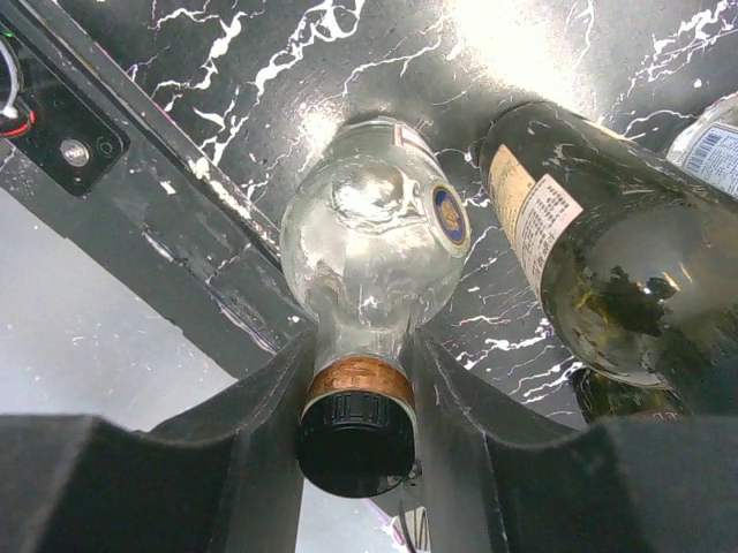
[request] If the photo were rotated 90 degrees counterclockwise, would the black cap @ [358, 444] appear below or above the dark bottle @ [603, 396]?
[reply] Below
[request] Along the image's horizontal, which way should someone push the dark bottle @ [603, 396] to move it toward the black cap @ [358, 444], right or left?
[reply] Left
